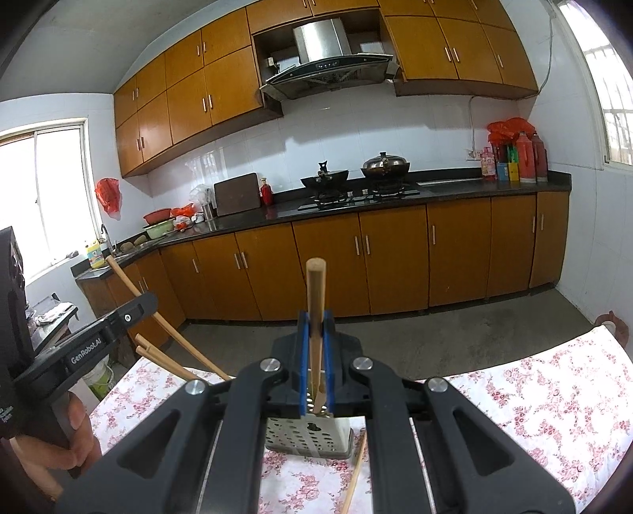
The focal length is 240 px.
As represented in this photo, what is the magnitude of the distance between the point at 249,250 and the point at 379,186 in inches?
35.40

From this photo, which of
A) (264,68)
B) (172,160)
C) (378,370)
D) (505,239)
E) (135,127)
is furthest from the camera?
(172,160)

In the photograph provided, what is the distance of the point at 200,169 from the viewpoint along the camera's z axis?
194.6 centimetres

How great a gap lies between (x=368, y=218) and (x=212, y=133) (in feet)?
4.428

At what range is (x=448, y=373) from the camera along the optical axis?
0.973 m

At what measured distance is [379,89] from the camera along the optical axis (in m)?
1.450

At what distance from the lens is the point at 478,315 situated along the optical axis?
1.271 m

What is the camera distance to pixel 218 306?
5.636 feet

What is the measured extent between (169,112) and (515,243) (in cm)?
263.5

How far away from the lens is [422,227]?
4.042 ft

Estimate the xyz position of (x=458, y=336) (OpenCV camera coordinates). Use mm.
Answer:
(826, 455, 1179)

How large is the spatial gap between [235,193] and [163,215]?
759mm

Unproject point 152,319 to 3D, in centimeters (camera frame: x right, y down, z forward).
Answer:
(-122.0, 46.1, 149.1)

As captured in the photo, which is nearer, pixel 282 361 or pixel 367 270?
pixel 282 361

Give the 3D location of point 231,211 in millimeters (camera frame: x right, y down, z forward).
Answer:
(-705, -388, 1932)

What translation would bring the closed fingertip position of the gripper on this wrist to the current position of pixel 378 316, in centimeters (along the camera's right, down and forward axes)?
(42.0, 35.7, 142.6)

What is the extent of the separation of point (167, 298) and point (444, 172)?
2.368 m

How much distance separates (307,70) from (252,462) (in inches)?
62.40

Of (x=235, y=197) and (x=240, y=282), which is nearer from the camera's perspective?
(x=240, y=282)

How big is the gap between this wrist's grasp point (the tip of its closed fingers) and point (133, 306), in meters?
0.143

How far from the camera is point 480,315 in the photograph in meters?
1.267

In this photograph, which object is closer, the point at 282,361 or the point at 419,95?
the point at 282,361

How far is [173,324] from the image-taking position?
5.569 ft

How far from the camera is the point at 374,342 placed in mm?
1342

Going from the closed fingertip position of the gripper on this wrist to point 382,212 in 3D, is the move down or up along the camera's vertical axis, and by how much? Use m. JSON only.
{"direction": "up", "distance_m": 0.279}

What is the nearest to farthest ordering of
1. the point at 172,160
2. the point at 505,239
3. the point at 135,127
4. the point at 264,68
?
the point at 505,239, the point at 264,68, the point at 135,127, the point at 172,160

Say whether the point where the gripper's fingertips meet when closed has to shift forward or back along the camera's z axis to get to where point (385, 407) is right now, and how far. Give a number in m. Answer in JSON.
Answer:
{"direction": "back", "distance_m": 0.071}
